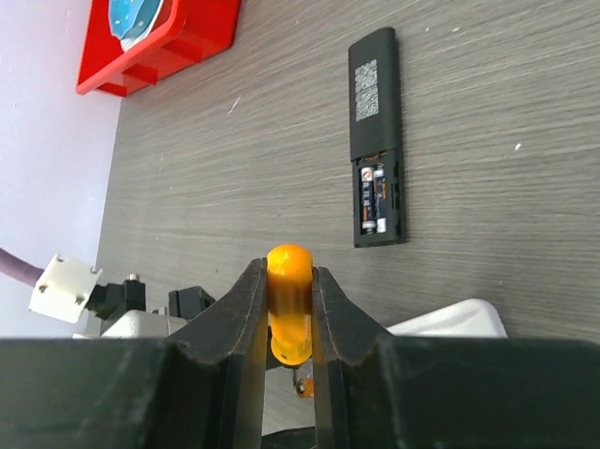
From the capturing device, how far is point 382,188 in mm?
261

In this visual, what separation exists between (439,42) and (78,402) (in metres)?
0.283

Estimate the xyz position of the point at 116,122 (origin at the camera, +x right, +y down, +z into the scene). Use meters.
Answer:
(-0.362, -0.200, 0.780)

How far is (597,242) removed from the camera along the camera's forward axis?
0.181 meters

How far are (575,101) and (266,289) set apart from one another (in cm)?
18.2

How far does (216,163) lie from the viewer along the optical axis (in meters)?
0.451

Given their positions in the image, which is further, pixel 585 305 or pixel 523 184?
pixel 523 184

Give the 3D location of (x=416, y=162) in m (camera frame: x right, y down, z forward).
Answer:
(0.075, -0.040, 0.258)

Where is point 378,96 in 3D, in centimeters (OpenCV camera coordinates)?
(5.3, -8.7, 27.0)

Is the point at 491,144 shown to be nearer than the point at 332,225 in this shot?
Yes

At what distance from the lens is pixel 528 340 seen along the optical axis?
0.111ft

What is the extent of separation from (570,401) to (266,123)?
1.244ft

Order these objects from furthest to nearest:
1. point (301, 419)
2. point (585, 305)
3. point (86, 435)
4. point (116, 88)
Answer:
point (116, 88) → point (301, 419) → point (585, 305) → point (86, 435)

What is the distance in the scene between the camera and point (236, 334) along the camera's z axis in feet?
0.261

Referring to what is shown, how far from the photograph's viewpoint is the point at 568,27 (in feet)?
0.662

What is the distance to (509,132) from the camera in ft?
0.711

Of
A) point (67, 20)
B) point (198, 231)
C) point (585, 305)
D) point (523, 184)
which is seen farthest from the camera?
point (67, 20)

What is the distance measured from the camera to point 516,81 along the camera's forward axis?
218 mm

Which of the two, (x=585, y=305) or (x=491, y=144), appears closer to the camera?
(x=585, y=305)

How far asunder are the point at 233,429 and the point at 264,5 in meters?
0.447

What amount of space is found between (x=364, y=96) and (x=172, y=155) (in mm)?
347

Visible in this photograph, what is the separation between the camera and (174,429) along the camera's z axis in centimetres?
4.2

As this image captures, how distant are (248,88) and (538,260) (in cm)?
32.6
